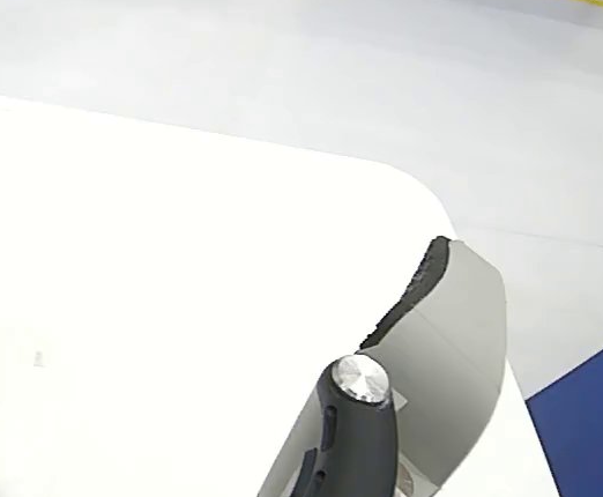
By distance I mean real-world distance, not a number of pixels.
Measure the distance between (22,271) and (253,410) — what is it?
162 mm

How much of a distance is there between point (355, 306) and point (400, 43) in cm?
216.7

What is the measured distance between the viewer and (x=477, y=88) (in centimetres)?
233.1

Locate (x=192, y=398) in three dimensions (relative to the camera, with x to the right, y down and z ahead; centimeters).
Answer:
(-6.2, 8.6, 31.4)

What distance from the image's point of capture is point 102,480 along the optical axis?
0.267 metres

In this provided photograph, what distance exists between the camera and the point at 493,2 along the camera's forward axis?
9.721ft

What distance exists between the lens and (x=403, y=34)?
96.00 inches

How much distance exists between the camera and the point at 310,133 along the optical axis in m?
1.750

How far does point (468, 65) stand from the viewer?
2438 mm

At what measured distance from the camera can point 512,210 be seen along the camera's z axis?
1.857 m

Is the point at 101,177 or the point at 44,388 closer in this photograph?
the point at 44,388

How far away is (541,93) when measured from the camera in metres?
2.486

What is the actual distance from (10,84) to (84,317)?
136.4 cm

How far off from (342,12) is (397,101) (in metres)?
0.593

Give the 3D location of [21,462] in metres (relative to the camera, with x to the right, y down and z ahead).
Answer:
(-0.137, 0.110, 0.254)

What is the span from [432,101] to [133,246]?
192.4 centimetres

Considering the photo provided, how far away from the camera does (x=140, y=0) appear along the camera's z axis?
1.937 metres

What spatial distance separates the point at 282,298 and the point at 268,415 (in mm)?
83

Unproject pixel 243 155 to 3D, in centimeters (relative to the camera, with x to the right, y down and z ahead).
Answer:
(-4.9, -7.2, 46.0)
